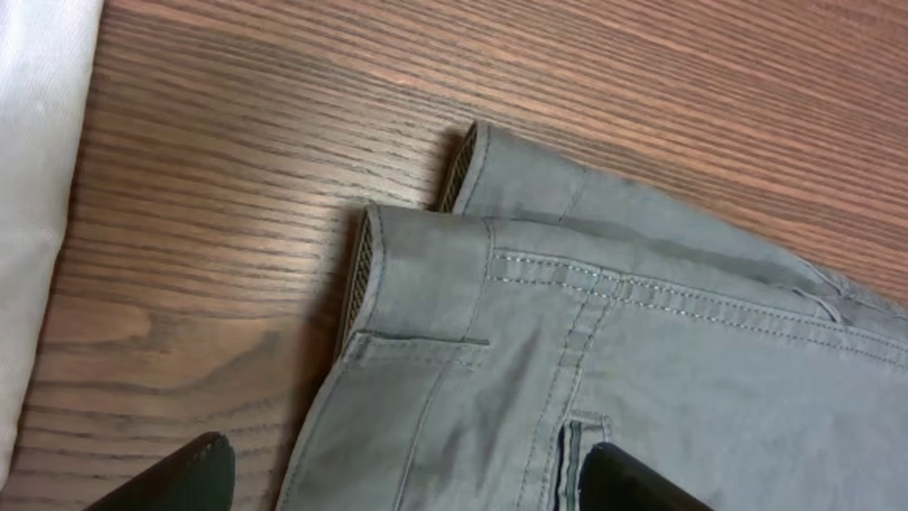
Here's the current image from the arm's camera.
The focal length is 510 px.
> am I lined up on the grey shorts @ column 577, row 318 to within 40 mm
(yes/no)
No
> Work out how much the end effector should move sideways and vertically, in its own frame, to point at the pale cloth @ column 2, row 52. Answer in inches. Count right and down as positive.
-4.1, -2.7
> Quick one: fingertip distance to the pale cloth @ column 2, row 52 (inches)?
5.7
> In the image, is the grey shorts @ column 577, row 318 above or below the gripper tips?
Above
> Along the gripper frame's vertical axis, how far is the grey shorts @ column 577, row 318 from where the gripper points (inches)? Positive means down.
0.9
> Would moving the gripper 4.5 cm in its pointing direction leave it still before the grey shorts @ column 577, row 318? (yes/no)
Yes
